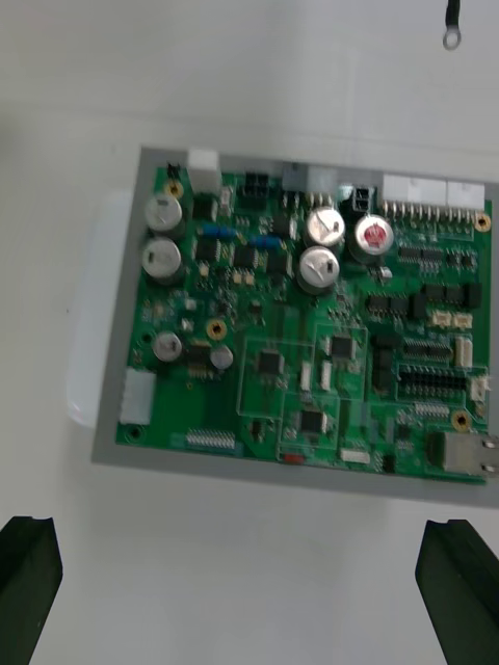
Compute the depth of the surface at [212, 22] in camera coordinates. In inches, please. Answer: About 15.8 inches
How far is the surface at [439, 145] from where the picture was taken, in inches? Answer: About 14.8 inches
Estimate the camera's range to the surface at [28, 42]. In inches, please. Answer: About 15.7 inches
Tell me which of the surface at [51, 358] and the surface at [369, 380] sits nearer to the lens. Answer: The surface at [369, 380]
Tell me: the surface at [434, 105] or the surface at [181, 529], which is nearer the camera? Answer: The surface at [181, 529]
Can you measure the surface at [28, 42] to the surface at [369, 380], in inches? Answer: About 18.2 inches
